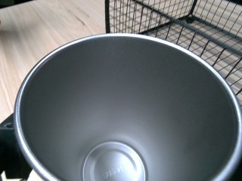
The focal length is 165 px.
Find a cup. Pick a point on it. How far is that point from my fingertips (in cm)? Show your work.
Where the fingertips would meet: at (112, 103), depth ≈ 11.2 cm
Cup: at (128, 113), depth ≈ 10.6 cm
Forward = object depth − fingertip depth = 10.6 − 11.2 = -0.6 cm
Right of the fingertips ≈ 1.0 cm
Down from the fingertips ≈ 0.6 cm
Total distance = √(forward² + right² + down²) = √((-0.6)² + 1.0² + 0.6²) = 1.3 cm
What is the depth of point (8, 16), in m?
0.392
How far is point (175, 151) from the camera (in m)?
0.085
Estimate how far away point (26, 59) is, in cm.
28.2
